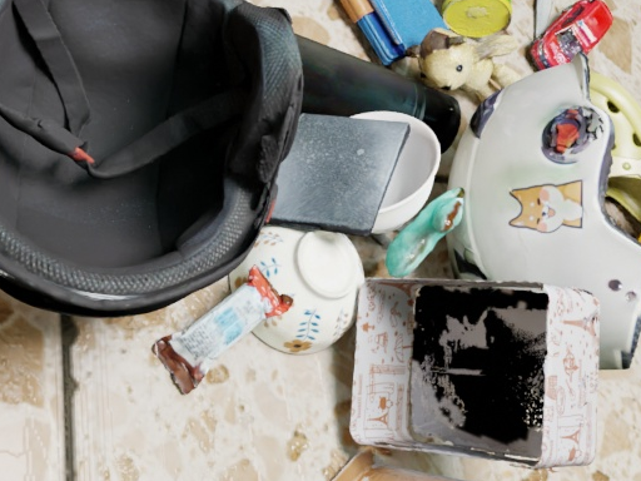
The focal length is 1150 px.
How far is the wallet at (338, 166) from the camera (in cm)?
92.5
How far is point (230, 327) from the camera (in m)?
0.836
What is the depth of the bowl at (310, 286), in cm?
90.9
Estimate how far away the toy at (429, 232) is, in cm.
92.2
